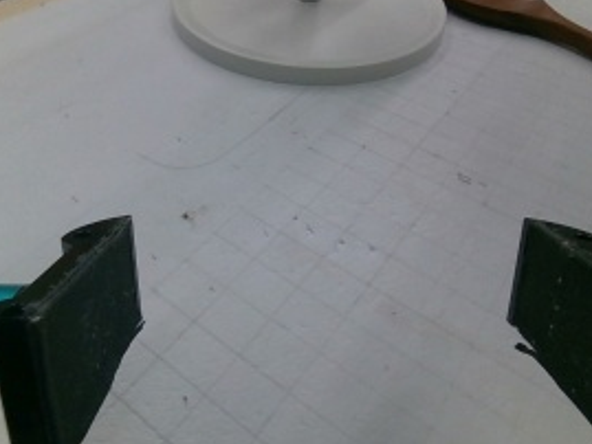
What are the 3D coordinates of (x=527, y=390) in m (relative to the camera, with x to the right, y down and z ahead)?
(0.086, 0.063, 0.182)

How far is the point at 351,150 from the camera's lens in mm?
267

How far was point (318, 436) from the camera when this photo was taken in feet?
0.544

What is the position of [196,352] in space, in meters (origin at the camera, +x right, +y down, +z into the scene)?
(-0.038, 0.051, 0.183)

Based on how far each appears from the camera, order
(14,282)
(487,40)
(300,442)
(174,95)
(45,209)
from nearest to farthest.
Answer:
(300,442), (14,282), (45,209), (174,95), (487,40)

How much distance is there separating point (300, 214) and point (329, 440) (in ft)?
0.345

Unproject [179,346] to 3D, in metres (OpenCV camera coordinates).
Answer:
(-0.046, 0.048, 0.184)

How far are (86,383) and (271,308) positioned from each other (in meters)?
0.125

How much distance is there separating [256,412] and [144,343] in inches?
2.02

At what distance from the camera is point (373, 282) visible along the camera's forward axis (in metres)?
0.210

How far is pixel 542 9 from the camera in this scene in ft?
1.193

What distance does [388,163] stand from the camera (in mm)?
262

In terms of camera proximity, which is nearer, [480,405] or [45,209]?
[480,405]

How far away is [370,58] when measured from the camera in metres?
0.312

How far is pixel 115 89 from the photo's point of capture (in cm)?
29.4

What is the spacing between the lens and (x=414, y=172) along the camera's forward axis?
0.848ft

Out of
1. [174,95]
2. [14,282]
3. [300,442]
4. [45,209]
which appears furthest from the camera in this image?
[174,95]

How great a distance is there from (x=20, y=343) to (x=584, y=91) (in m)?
0.359

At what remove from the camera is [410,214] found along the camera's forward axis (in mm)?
238

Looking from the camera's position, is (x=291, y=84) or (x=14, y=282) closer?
(x=14, y=282)

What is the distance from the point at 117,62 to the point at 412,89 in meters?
0.196

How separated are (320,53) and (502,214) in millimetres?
155

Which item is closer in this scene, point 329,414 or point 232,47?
point 329,414
